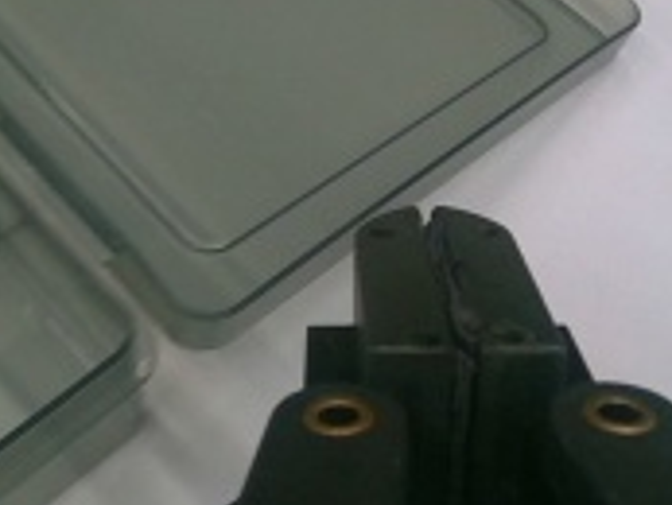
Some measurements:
Operator: how much farther is the surface at 631,95 compared to the surface at 188,355
[mm] No need to be exact. Digits only.
Robot: 40
Operator: Between the surface at 203,425 and the surface at 157,60, what's closest to the camera?
Robot: surface at 203,425
Operator: Depth reading at the surface at 238,285 in mm? No need to be exact. Digits only.
Robot: 162
Operator: Please determine how far apart the surface at 141,40 and the surface at 157,60 are. [mm] No need to be exact. Digits only.
Robot: 6
Operator: Can you tell how far the surface at 141,40 is from the camera in mm? No need to be exact. Digits only.
Robot: 186
Operator: From this vantage point, how far off is the surface at 487,91 in mm? No need to be exact. Digits only.
Robot: 186
